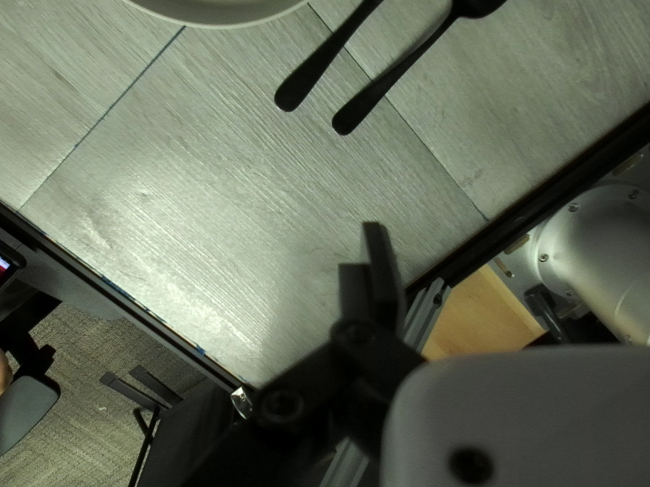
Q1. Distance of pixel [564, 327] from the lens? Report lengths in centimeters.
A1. 50.9

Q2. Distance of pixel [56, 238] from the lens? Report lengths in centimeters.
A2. 44.7

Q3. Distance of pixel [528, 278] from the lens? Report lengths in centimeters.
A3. 50.1

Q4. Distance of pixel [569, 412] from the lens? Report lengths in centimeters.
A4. 7.4

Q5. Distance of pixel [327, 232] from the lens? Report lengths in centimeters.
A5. 46.3

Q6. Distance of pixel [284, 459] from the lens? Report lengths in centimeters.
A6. 9.2

